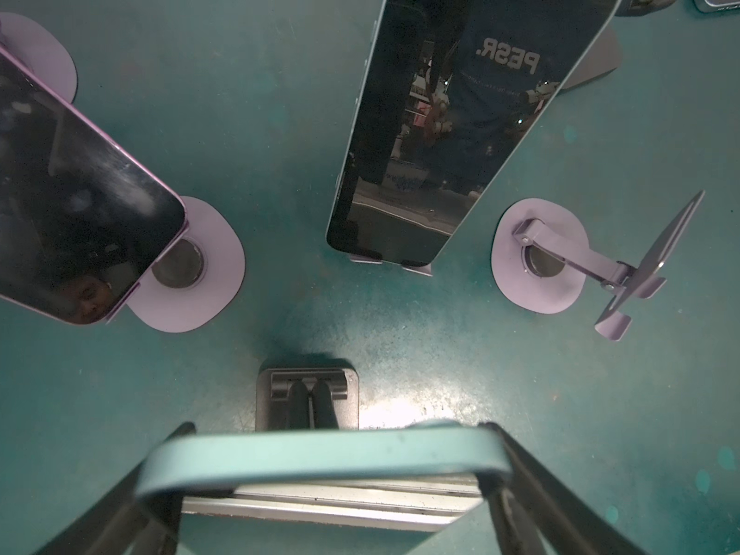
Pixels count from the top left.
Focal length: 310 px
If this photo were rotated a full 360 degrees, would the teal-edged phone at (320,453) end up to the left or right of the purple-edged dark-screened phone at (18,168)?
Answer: right
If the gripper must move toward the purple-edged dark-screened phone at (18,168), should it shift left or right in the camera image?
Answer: left
